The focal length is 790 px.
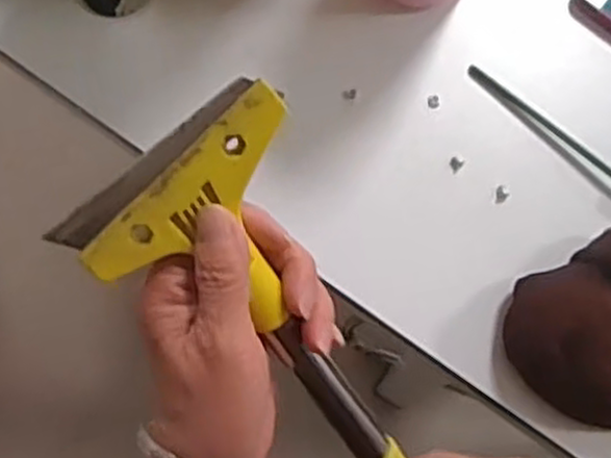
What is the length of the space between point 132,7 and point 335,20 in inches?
6.07

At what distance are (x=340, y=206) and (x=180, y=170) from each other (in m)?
0.281

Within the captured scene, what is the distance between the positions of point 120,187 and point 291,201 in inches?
10.51

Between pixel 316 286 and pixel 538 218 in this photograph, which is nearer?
pixel 316 286

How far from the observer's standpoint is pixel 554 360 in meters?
0.515

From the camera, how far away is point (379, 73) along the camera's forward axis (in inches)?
23.83

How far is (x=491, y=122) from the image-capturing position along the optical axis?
59.3cm

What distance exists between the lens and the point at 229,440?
1.003 feet

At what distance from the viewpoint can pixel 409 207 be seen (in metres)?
0.579

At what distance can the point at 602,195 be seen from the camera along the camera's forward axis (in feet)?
1.903

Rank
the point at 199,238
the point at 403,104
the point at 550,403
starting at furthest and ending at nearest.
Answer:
the point at 403,104, the point at 550,403, the point at 199,238

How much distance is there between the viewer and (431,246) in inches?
22.49

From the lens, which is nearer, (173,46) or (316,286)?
(316,286)

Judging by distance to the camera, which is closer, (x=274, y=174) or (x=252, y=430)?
(x=252, y=430)

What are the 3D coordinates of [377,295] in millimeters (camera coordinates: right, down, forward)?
(50, 47, 559)

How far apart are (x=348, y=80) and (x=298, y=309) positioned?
309mm

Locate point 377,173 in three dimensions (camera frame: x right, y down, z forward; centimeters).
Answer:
(5.2, -4.0, 58.4)

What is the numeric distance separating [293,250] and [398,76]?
30.8 centimetres

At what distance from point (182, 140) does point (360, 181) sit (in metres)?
0.292

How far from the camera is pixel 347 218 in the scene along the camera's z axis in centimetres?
57.2

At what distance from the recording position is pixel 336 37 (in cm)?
61.0

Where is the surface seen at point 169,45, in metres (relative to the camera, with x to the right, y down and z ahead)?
(-0.104, -0.139, 0.605)

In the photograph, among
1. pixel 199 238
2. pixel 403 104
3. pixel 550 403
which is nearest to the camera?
pixel 199 238
